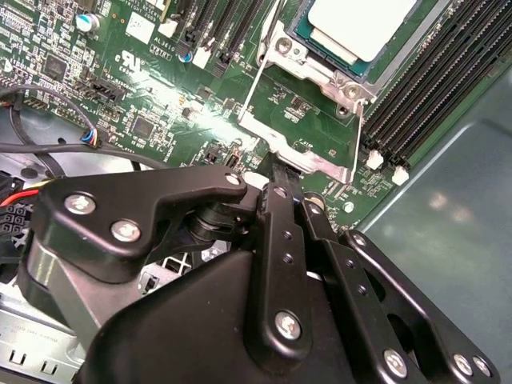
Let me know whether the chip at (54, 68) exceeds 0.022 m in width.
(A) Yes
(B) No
B
